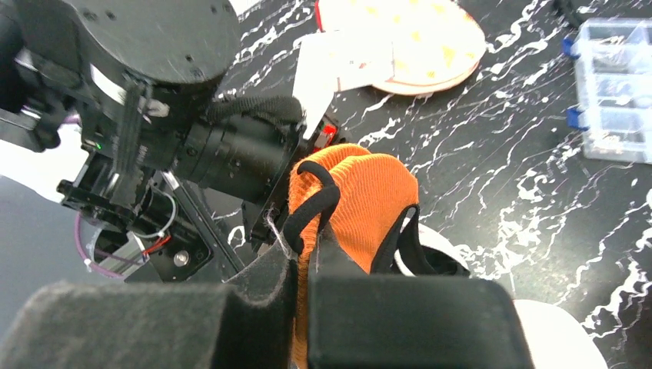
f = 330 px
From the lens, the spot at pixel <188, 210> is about 459 mm away.
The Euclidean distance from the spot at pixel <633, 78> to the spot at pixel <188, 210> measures 594 mm.
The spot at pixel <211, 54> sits 126 mm from the camera.
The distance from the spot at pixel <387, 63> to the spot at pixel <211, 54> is 110 mm.
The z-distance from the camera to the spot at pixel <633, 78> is 405 mm.
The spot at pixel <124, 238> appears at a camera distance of 455 mm.
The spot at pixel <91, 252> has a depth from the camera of 453 mm.
